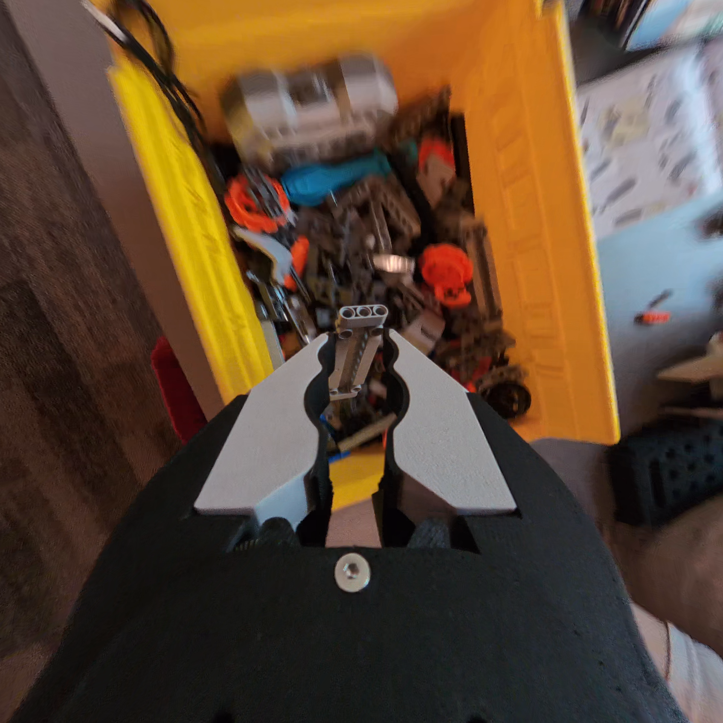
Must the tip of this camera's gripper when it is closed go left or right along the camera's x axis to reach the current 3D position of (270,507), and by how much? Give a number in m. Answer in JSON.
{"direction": "left", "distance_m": 0.019}

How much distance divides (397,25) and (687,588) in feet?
1.645

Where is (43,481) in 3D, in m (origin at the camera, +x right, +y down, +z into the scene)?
(-0.923, 0.348, 0.881)

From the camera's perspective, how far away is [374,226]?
222 millimetres

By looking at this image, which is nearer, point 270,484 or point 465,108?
point 270,484

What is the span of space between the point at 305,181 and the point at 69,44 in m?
0.175

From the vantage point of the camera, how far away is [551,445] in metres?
0.304

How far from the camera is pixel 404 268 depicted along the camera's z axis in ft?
0.702

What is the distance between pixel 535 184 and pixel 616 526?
387mm

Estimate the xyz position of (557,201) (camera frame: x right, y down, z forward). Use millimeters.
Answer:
(115, -94, 178)

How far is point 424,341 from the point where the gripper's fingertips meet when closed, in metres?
0.082

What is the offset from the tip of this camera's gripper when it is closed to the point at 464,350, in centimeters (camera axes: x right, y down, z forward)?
(7.9, 0.6, 7.8)

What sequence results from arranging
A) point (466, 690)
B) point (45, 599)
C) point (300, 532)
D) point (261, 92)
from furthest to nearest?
1. point (45, 599)
2. point (300, 532)
3. point (261, 92)
4. point (466, 690)

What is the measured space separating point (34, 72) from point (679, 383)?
1.428m

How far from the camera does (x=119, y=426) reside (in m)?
0.894

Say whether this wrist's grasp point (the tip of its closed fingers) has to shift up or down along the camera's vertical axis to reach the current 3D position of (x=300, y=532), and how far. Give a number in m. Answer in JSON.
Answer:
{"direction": "down", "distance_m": 0.130}

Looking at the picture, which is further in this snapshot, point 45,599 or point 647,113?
point 45,599

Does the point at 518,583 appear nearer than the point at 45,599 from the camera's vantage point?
Yes

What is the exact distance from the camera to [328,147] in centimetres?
20.1

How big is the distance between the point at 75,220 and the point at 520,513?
116.1cm

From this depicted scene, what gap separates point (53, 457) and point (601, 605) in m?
1.267

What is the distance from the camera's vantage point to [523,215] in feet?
0.661

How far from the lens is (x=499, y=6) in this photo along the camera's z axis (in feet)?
0.577

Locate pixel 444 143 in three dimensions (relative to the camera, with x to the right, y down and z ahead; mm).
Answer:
(66, -173, 241)

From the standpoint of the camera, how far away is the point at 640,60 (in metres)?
0.264

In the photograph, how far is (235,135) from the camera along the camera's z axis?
0.577ft

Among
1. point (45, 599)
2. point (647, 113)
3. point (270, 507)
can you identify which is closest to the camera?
point (270, 507)
